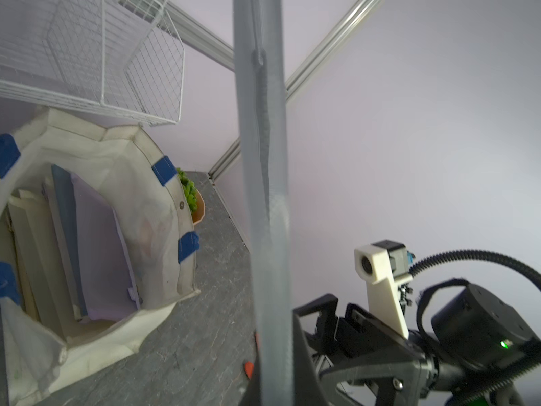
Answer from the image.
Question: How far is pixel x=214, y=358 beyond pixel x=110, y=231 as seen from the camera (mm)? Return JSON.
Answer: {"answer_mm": 111}

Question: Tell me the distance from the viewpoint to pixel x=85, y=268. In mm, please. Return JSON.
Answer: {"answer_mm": 307}

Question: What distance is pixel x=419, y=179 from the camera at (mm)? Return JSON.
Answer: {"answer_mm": 594}

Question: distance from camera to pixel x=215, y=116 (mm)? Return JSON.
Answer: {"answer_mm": 663}

